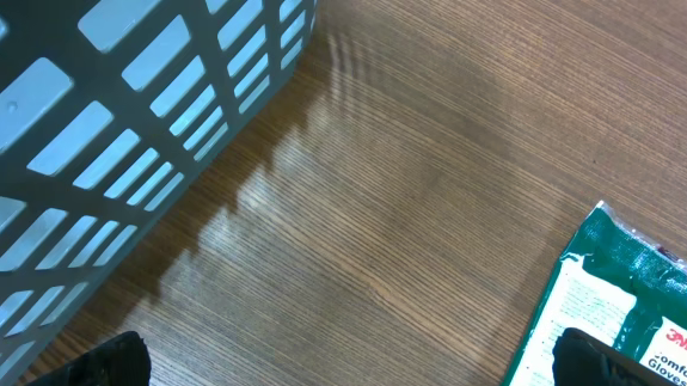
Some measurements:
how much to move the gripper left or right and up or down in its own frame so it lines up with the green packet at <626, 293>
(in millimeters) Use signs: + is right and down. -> [184, 88]
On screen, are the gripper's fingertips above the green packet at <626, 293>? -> no
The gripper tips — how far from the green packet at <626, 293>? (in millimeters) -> 246
